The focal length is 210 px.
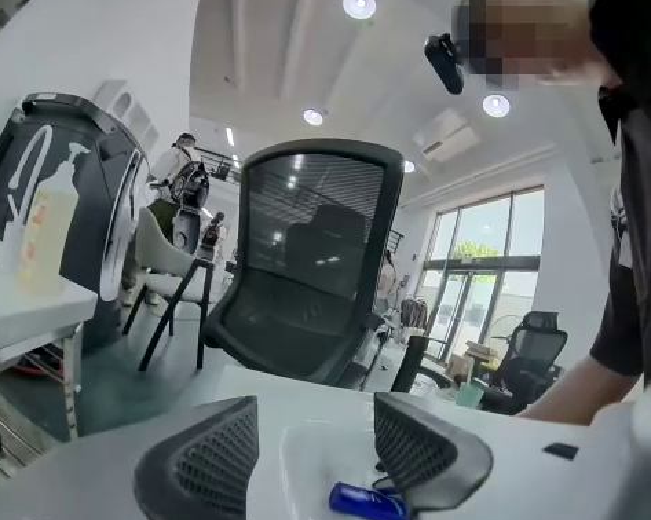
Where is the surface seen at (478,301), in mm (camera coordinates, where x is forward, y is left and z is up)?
(3889, -3316, -801)

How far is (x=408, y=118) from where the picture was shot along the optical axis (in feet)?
14.338

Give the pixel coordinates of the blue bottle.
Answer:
(368, 504)

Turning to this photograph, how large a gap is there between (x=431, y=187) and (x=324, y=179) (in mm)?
6203

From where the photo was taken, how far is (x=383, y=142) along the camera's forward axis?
17.286ft

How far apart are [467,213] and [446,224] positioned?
0.666 metres

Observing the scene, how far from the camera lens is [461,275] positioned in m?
4.564

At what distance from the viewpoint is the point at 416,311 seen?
4.935 metres

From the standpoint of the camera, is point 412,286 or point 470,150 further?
point 412,286

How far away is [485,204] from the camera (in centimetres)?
457.7

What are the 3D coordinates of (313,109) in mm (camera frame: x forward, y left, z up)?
(4907, 284, 3896)

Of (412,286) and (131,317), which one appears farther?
(412,286)

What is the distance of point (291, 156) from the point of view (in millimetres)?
481

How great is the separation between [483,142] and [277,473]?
5.945m

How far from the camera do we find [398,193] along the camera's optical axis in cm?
39.3

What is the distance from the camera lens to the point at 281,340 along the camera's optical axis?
0.486 meters

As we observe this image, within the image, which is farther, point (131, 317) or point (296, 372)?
point (131, 317)

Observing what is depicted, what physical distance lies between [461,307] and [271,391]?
5128mm
